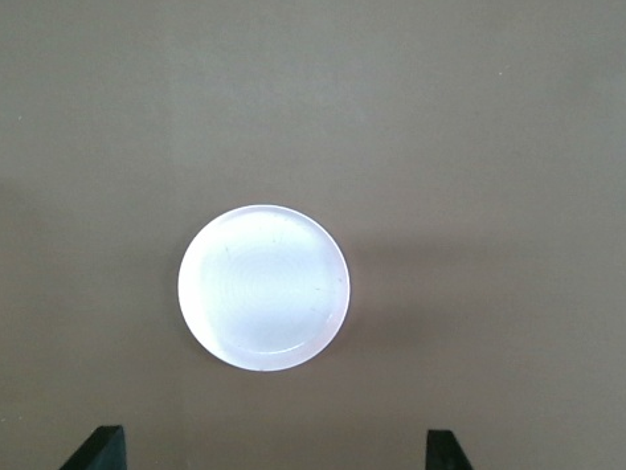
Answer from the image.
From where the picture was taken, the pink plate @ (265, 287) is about 57 cm away.
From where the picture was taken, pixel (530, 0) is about 54 cm away.
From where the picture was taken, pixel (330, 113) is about 55 cm away.
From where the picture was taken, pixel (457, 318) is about 58 cm away.
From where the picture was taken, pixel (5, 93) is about 54 cm away.
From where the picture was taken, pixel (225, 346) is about 57 cm away.
